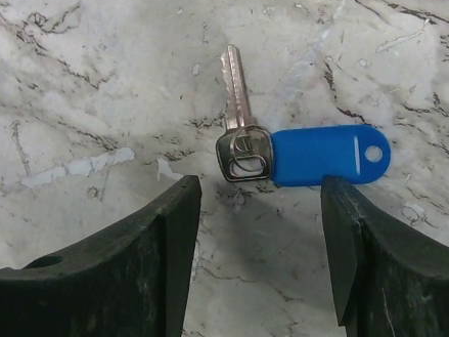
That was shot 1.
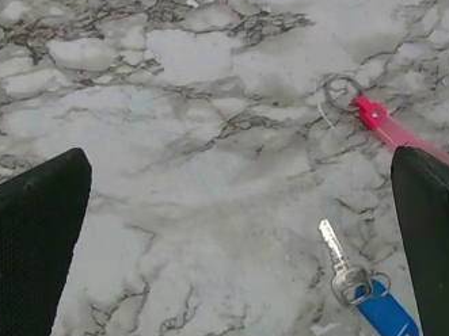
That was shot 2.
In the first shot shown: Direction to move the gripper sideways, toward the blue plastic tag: right.
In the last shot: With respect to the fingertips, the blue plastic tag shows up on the right side of the frame.
